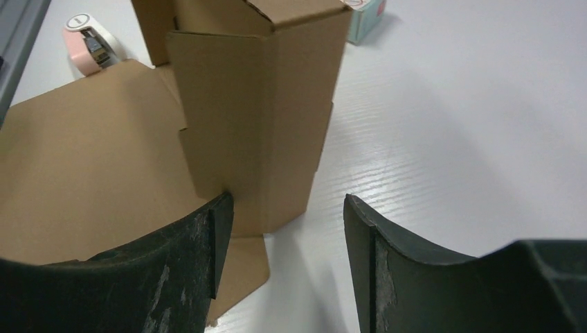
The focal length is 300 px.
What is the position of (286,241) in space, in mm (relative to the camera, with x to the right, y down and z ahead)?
(-8, 47, 186)

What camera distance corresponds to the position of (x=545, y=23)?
288 millimetres

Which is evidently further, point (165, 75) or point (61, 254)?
point (165, 75)

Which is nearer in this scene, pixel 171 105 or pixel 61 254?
pixel 61 254

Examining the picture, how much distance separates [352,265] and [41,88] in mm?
319

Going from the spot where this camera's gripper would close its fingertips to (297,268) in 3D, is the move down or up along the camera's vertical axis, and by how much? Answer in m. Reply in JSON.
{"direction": "down", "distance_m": 0.042}

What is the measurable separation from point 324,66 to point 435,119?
0.158m

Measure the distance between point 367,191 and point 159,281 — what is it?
0.497 ft

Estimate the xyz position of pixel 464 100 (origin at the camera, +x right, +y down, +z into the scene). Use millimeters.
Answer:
(134, -52, 241)

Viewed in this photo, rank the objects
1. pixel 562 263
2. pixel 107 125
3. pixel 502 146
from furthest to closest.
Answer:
pixel 107 125
pixel 502 146
pixel 562 263

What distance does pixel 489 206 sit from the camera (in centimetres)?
19.2

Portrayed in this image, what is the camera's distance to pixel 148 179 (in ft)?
0.708

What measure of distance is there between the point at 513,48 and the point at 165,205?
1.058 feet

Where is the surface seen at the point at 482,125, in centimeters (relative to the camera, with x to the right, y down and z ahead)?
(13.9, -3.0, 22.6)

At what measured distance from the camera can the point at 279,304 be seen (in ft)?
0.548

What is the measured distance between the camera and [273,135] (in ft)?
0.391

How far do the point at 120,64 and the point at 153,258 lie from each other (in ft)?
0.908

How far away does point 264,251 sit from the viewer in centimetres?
18.3

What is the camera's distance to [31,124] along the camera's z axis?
250mm

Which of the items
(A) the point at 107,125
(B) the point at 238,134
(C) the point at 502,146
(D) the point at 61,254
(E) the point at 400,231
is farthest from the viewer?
(A) the point at 107,125

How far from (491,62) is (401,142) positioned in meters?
0.128

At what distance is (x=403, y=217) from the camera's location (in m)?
0.191

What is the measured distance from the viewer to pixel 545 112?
0.755 ft

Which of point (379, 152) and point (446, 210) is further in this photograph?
point (379, 152)

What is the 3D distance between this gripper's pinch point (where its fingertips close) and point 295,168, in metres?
0.018

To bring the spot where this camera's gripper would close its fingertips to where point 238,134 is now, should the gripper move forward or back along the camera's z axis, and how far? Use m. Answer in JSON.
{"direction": "back", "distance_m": 0.031}

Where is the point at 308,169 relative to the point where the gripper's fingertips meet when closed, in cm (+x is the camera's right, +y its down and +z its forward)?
(1.0, -1.6, 0.5)
